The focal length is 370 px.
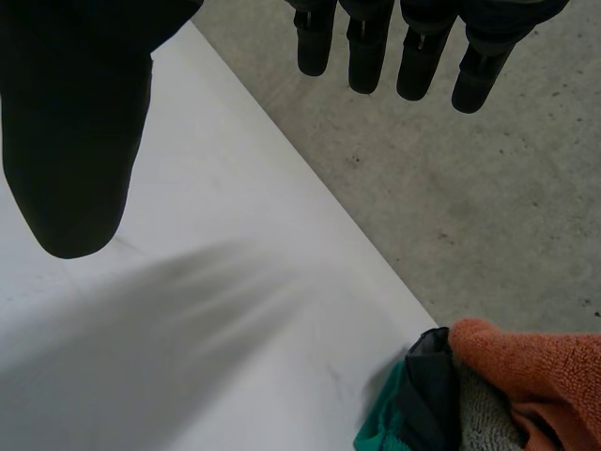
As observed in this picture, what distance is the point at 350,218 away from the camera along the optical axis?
2.272 ft

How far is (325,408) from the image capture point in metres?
0.284

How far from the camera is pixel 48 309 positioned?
0.596 feet

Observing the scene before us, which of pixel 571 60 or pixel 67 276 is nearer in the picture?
pixel 67 276

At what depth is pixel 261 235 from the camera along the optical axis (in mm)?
386

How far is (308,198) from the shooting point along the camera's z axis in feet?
1.906

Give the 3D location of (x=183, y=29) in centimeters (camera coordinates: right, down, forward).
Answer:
(-21.4, -36.3, 69.3)

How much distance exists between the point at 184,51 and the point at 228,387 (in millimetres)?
555

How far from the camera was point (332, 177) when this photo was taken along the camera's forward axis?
0.703m

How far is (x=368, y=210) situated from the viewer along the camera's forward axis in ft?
2.247

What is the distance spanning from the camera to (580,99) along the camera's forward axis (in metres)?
0.540

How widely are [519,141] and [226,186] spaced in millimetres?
470

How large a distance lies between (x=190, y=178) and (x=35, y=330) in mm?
205

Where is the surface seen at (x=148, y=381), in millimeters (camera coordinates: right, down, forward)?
(-79, 85, 195)

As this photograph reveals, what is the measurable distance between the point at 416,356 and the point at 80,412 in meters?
0.223

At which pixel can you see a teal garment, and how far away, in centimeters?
[379, 428], 28.4 centimeters

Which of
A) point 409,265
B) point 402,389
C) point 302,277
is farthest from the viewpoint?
point 409,265

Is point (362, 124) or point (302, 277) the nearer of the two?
point (302, 277)
